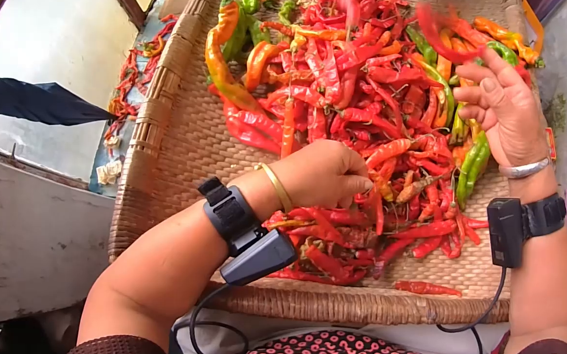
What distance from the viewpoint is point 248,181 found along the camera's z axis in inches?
10.41

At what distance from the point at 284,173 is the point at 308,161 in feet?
0.084

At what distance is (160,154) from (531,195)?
428mm

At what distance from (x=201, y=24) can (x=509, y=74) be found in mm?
445

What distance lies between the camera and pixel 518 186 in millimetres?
229

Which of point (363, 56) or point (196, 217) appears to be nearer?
point (196, 217)

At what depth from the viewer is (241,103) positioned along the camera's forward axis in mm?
416

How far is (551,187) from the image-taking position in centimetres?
20.2

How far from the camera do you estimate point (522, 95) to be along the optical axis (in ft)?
0.688

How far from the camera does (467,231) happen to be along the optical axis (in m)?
0.373

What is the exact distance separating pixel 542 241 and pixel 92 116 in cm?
92.8

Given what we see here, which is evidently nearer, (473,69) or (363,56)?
(473,69)

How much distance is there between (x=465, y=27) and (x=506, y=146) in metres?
0.304

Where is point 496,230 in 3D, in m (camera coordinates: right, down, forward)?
(0.197, 0.054, 0.226)

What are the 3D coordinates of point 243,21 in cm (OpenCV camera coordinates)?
(-6.9, -24.5, 42.9)

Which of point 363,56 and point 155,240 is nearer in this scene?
point 155,240

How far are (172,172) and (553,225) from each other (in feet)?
1.478

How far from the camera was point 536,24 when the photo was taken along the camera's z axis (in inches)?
21.75

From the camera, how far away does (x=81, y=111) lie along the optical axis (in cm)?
63.6

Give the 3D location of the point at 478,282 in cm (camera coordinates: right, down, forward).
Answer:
(27.6, 15.9, 34.7)

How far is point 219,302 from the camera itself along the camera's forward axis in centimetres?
29.4
